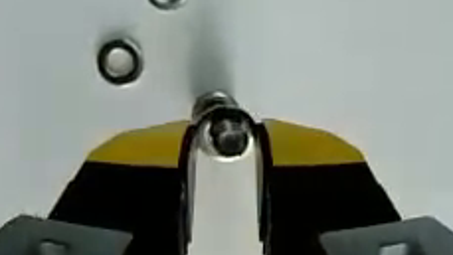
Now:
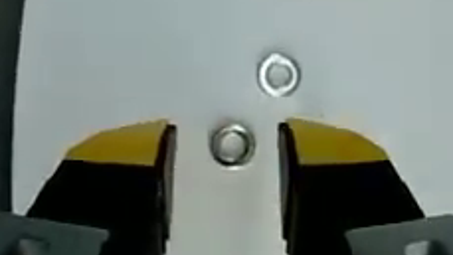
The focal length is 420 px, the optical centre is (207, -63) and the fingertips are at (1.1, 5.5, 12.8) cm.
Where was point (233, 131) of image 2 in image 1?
[121, 46]
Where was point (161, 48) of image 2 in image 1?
out of view
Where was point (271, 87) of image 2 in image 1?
[161, 1]
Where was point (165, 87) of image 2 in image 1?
[57, 7]
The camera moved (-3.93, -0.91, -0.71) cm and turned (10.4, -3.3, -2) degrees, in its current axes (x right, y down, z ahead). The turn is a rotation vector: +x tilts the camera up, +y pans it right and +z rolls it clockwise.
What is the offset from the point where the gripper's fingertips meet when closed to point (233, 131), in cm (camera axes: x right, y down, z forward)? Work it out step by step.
Match in image 1: (121, 46)
Lens distortion: noticeable, but triangulation still works here
Corrected for the turn = (121, 46) rotated by (-10.4, 3.3, 2) degrees = (136, 128)
Disparity in x = 136 - 233 = -97 px
Pixels from centre = 136 - 207 = -71 px
Depth = (focal length × move right - pixels from centre × move ahead) / disparity = (420 × (-3.93) - (-71) × (-0.71)) / (-97) = (-1650.6 - 50.41) / (-97) = -1701.01 / (-97) = 17.5 cm
Right of the camera ≈ 1.2 cm
Down from the camera ≈ 8.8 cm
From the fingertips = (right, down, depth) - fingertips = (1.2, 8.8, 17.5) - (1.1, 5.5, 12.8) = (0.1, 3.3, 4.7) cm
Is that point where the fingertips would close? no
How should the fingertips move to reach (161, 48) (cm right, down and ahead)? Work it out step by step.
Match in image 1: out of view, so can't triangulate
Depth ≈ 18.4 cm
Right of the camera ≈ -2.1 cm
Down from the camera ≈ 5.0 cm
From the fingertips = (right, down, depth) - fingertips = (-2.1, 5.0, 18.4) - (1.1, 5.5, 12.8) = (-3.2, -0.5, 5.6) cm
Is that point where the fingertips would close? no
